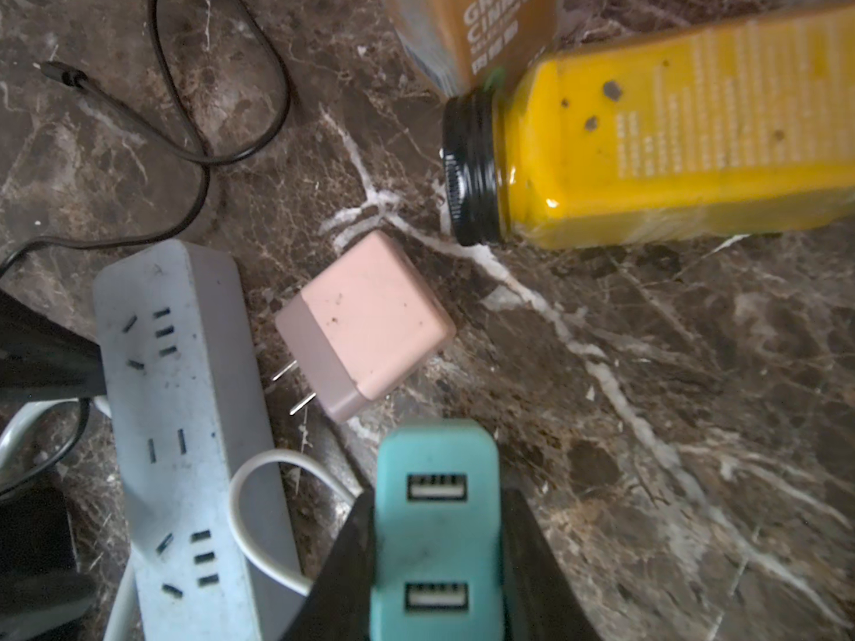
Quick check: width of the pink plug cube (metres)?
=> 0.047 m
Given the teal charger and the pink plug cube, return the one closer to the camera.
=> the teal charger
